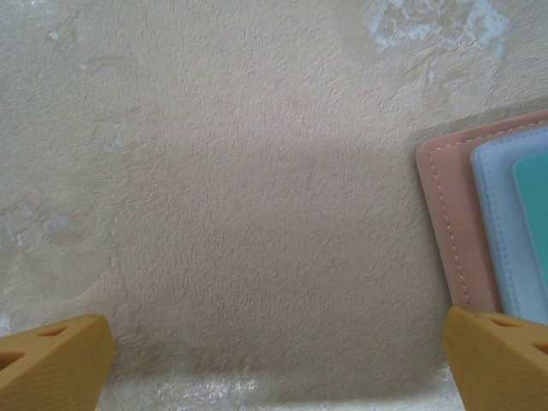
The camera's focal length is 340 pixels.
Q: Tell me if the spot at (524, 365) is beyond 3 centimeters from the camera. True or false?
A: True.
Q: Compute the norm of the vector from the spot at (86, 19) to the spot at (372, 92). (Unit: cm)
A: 8.6 centimeters.
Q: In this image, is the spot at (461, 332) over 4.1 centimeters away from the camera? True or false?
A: True.
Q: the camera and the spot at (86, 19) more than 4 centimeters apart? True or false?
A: True.
